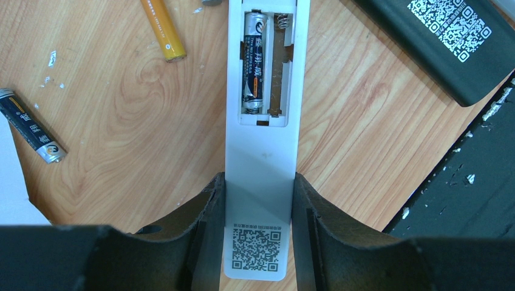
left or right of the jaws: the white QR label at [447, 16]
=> Right.
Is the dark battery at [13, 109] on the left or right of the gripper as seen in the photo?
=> Left.
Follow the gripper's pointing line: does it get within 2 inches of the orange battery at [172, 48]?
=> No.
